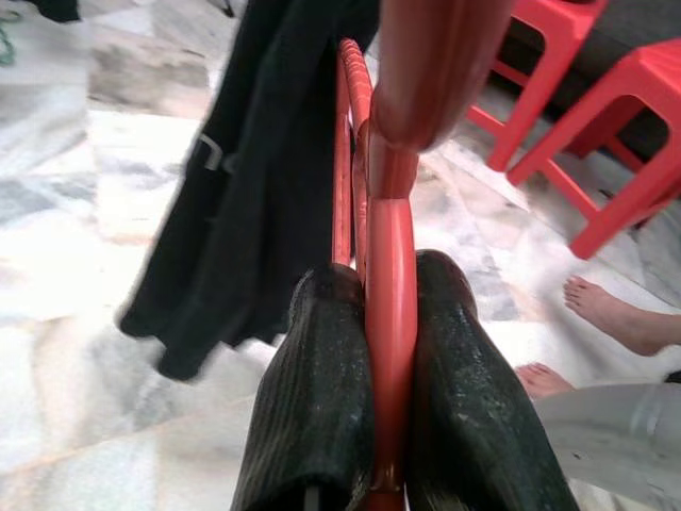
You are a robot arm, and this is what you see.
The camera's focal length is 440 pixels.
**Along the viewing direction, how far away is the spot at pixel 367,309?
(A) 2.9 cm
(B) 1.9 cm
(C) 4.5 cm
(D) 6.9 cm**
(D)

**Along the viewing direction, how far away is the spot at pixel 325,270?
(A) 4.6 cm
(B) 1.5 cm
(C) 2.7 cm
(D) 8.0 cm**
(D)

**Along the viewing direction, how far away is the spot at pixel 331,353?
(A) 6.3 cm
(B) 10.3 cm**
(A)

